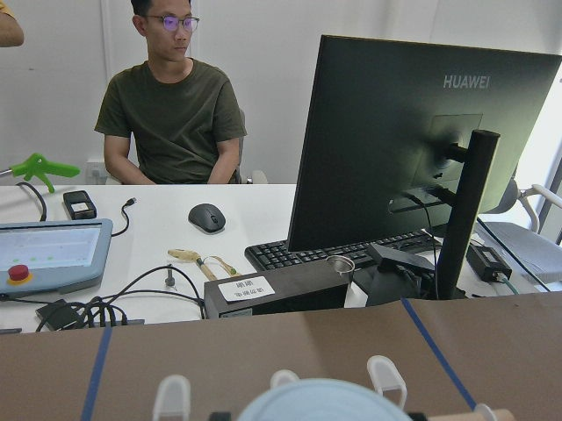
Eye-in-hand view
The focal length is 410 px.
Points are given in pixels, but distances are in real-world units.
From point (434, 395) to point (118, 374) it is 13.6 inches.
The scene depth at point (118, 374) is 17.2 inches.
From the lens, point (115, 224) is about 36.5 inches away.
The photo places point (440, 13) at a depth of 65.4 inches.
The segment joining point (26, 148) and point (229, 118) has a length of 52.8 inches.
As the crow flies, point (440, 13) to point (446, 194) is 50.2 inches.
From the lens, point (26, 148) is about 84.3 inches away.
